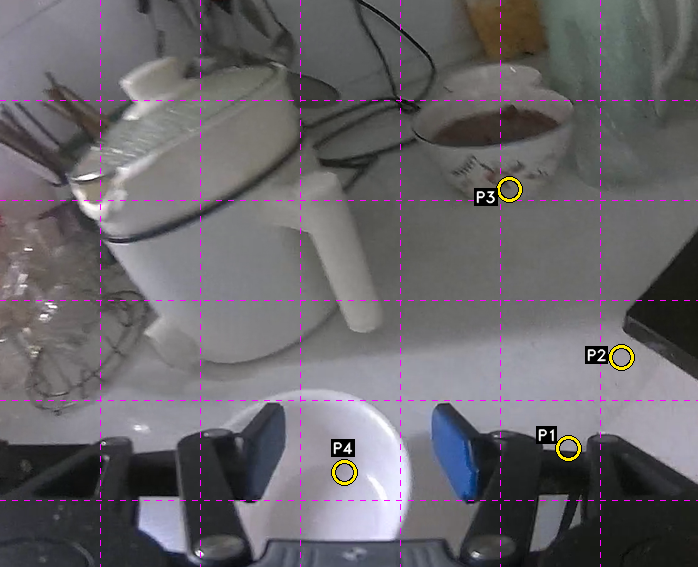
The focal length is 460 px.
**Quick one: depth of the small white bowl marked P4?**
0.253 metres

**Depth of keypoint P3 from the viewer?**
0.375 metres

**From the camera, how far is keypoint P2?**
0.250 metres

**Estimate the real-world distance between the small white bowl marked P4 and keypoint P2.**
0.186 metres

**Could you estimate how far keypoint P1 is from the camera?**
0.220 metres

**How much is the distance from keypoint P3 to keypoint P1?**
0.232 metres

